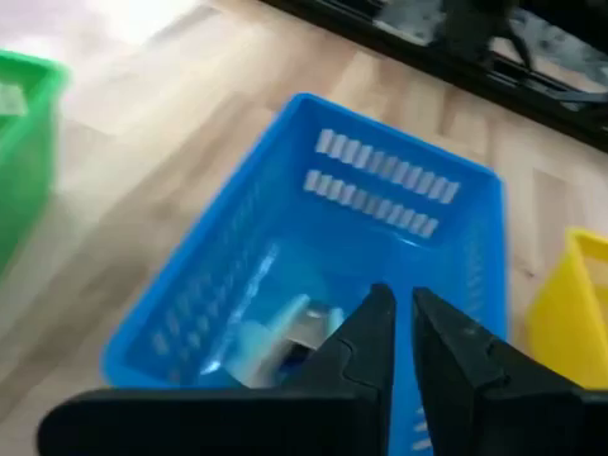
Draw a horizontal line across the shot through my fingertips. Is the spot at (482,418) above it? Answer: no
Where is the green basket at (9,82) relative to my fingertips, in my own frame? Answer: left 0.143 meters; up 0.056 meters; forward 0.065 meters
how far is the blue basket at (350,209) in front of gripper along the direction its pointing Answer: ~0.127 meters
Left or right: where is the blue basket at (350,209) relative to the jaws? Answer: left
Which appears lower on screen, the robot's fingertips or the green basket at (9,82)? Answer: the robot's fingertips
